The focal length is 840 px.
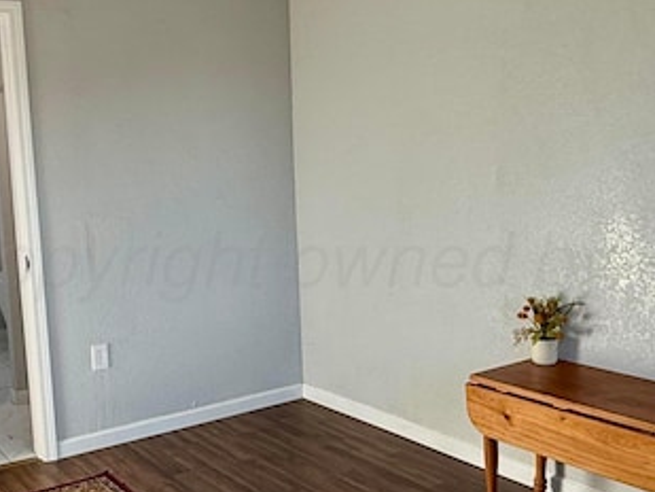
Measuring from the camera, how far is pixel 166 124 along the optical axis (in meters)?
4.15

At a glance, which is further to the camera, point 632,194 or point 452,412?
point 452,412

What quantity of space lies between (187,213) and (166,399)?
0.97 meters

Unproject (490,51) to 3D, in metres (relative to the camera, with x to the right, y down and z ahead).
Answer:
(0.65, -0.78, 3.49)

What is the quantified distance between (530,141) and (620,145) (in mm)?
377

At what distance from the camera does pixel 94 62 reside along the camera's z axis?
153 inches

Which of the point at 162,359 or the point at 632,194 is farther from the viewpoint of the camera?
the point at 162,359

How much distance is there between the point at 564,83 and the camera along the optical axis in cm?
325

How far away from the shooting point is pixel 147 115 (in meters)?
4.08

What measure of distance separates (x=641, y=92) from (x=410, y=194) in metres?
1.18

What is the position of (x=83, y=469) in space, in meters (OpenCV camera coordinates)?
(-1.13, 1.04, 3.78)

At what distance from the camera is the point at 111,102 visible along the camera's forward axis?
3964 mm

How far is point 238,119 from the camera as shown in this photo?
4.40 metres

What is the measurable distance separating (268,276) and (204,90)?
1.06 meters

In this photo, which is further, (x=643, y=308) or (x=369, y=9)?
(x=369, y=9)

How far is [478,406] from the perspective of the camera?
3182 millimetres

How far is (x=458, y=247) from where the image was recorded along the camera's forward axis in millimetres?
3732

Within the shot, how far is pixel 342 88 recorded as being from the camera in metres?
4.24

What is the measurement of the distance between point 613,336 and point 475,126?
1019 mm

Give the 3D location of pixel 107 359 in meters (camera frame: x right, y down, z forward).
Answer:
(-1.09, 0.56, 4.05)

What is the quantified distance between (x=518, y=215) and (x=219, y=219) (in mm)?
1608
